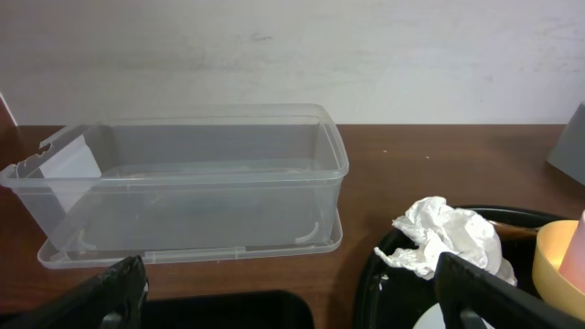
Quick sanity check: the spot at (255, 122) more than 0.58 m out from the camera? -> No.
Give me the range from the camera to the spot at (31, 241). -> 0.329 m.
From the spot at (31, 241), how far is the spot at (338, 277)? -> 0.341 m.
How far does the spot at (418, 238) lie from the point of view of this shot? -> 0.296 m.
How far is the spot at (492, 234) from where the picture was taken? -> 0.282 m.
How far is the spot at (400, 119) from where the picture was taken? -> 0.627 m.
